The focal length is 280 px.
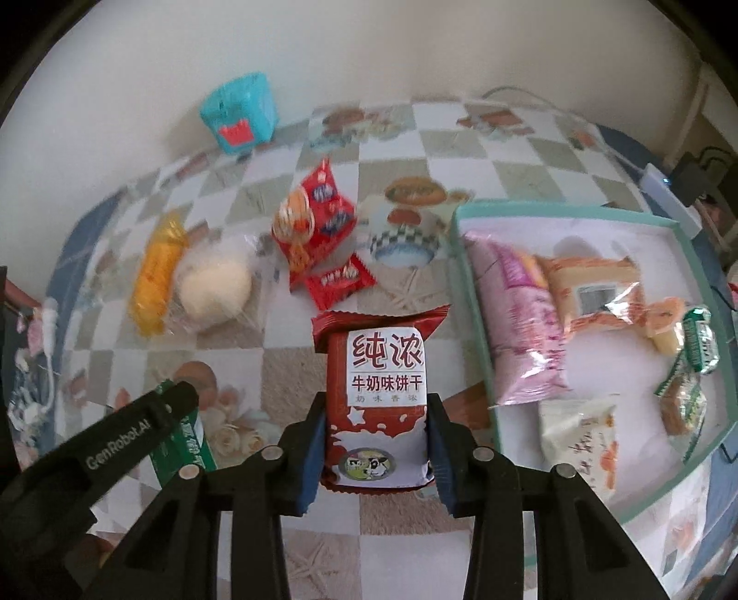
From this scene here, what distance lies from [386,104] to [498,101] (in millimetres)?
160

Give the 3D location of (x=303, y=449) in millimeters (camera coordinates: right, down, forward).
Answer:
(-22, 39, 80)

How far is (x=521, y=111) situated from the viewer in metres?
0.26

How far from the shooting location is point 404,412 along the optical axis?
9.9 cm

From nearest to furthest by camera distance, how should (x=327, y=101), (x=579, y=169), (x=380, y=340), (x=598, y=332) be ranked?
(x=380, y=340), (x=598, y=332), (x=579, y=169), (x=327, y=101)

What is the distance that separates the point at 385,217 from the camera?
0.22 meters

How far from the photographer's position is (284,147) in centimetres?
27.8

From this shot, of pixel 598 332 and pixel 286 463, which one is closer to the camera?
pixel 286 463

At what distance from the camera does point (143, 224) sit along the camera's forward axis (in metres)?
0.27

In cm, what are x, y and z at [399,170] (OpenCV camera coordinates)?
(2.4, -14.6, 23.8)

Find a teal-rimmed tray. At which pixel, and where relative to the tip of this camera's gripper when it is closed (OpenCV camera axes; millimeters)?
[471,259], offset (57, -76, 31)

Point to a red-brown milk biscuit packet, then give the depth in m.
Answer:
(376,365), 0.104 m

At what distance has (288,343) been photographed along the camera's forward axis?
0.616 ft

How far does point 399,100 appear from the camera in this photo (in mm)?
290

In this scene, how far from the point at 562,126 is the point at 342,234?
1.197 feet

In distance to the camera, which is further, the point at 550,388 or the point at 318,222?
the point at 318,222

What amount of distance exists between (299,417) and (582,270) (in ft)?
0.67

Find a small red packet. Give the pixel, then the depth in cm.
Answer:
(339, 279), 18.6 cm

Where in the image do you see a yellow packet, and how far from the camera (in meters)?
[157,273], 0.172 meters

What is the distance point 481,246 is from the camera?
15.4 cm
